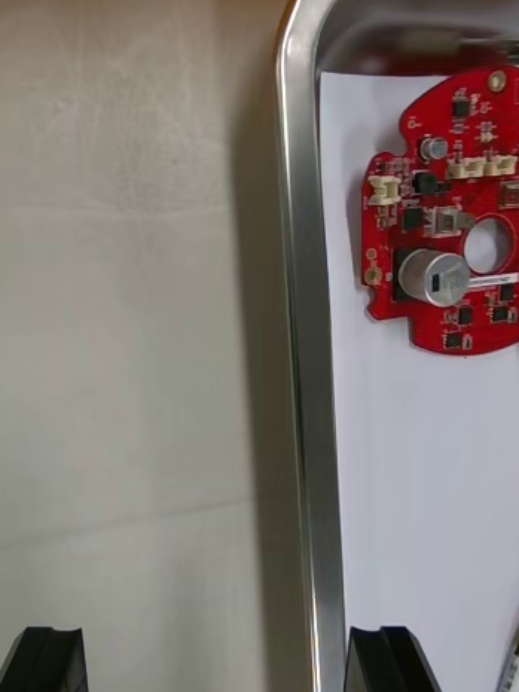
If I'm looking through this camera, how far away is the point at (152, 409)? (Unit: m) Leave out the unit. 0.181
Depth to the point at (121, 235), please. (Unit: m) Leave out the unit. 0.172
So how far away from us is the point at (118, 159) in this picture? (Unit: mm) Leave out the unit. 170
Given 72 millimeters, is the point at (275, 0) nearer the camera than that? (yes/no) no
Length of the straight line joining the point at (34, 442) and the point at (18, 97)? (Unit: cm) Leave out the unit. 9.9
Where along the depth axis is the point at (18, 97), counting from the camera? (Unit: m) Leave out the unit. 0.159
